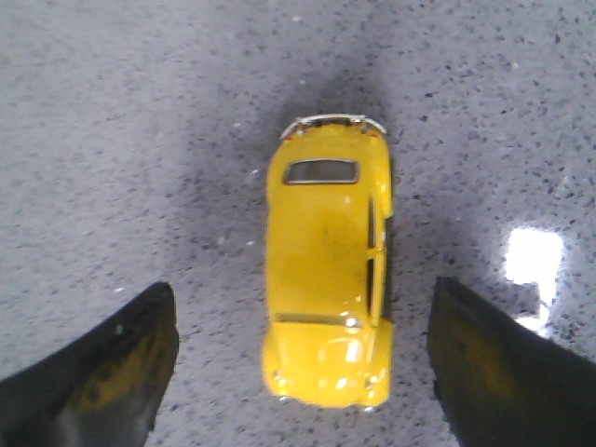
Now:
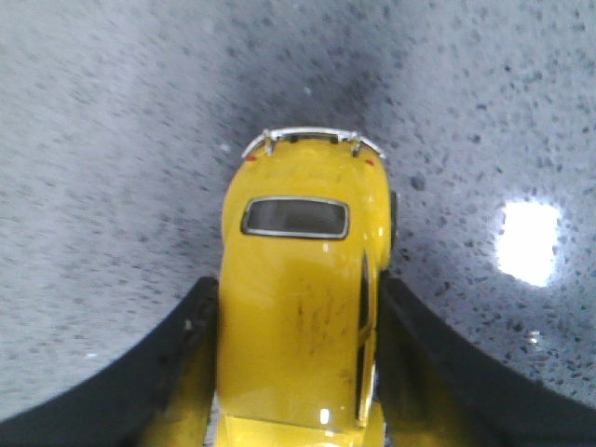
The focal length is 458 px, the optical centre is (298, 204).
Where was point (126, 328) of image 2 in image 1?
[149, 266]
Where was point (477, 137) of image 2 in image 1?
[426, 117]
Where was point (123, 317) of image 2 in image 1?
[147, 257]
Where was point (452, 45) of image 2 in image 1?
[409, 50]
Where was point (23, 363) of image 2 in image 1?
[61, 298]
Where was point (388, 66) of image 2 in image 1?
[363, 65]
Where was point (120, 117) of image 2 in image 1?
[159, 101]
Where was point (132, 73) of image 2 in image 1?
[171, 68]
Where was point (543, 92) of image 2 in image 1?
[472, 85]
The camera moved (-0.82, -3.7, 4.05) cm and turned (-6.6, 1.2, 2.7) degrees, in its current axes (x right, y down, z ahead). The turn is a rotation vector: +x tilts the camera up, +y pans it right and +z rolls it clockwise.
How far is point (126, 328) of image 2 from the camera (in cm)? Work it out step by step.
Same point in image 1: (149, 266)
Lens distortion: small
With the camera's turn undone = (149, 266) rotated by (6.6, -1.2, -2.7) degrees = (142, 220)
Parallax in y = 220 − 328 = -108 px
Pixels from centre = 220 − 204 = 16 px
Depth = (focal length × move down − pixels from centre × move ahead) / parallax = (458 × (-3.7) − 16 × 4.05) / (-108) = (-1694.6 − 64.8) / (-108) = -1759.4 / (-108) = 16.3 cm
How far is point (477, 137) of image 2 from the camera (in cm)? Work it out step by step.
Same point in image 1: (426, 117)
Lens distortion: small
With the camera's turn undone = (426, 117) rotated by (6.6, -1.2, -2.7) degrees = (414, 56)
Parallax in y = 56 − 137 = -81 px
Pixels from centre = 56 − 204 = -148 px
Depth = (focal length × move down − pixels from centre × move ahead) / parallax = (458 × (-3.7) − (-148) × 4.05) / (-81) = (-1694.6 − (-599.4)) / (-81) = -1095.2 / (-81) = 13.5 cm
